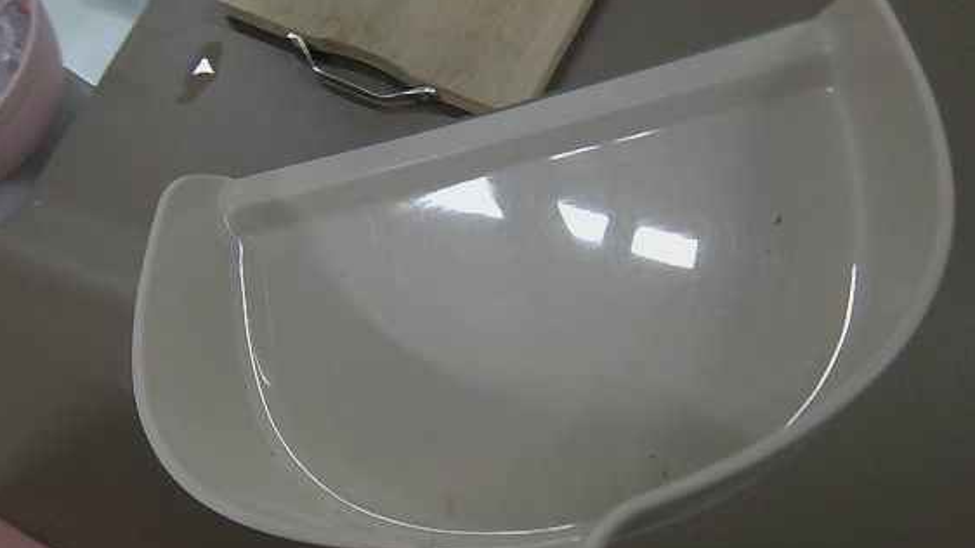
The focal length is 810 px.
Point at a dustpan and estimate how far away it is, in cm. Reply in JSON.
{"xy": [483, 347], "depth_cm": 24.5}
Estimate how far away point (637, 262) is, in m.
0.243
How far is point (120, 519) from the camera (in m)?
0.458
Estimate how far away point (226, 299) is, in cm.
26.6
